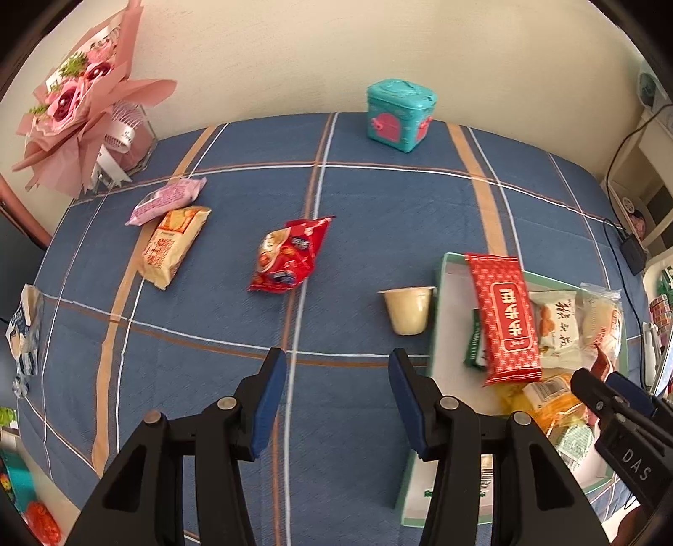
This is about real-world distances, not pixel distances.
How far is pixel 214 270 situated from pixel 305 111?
13.55 inches

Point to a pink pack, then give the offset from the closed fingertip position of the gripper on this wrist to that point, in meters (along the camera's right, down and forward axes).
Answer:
(166, 200), offset (-0.196, -0.138, 0.111)

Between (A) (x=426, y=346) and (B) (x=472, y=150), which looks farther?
(B) (x=472, y=150)

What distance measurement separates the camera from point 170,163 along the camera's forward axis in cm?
33.5

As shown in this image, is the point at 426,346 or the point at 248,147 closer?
the point at 426,346

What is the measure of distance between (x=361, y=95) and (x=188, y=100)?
13.23 inches

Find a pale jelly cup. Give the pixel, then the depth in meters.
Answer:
[408, 311], 0.193 meters

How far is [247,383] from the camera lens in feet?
0.28

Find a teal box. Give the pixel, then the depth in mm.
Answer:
(400, 116), 261 mm

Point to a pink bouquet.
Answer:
(80,109)

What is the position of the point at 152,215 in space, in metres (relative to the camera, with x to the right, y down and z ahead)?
(-0.221, -0.089, 0.247)

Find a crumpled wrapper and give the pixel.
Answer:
[25, 328]

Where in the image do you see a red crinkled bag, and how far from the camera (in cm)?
[290, 256], 20.1 cm

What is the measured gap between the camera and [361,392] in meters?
0.20

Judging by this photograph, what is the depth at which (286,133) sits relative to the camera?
0.34 m

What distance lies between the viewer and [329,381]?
7.84 inches

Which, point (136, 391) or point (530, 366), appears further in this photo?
point (136, 391)

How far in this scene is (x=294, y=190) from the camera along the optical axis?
28.0cm

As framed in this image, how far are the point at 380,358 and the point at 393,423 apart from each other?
56mm

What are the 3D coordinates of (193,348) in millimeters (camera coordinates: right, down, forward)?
(-133, 56, 212)

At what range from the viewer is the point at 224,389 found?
197mm

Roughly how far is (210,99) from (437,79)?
16.27 inches

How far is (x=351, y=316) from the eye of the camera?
221 millimetres
